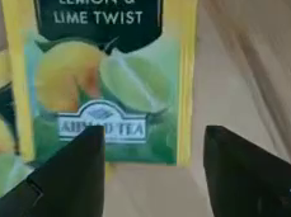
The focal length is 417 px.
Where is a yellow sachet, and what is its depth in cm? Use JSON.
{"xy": [98, 61], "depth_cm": 14.2}
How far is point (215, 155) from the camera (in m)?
0.101
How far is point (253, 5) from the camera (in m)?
0.131
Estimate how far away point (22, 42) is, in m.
0.145
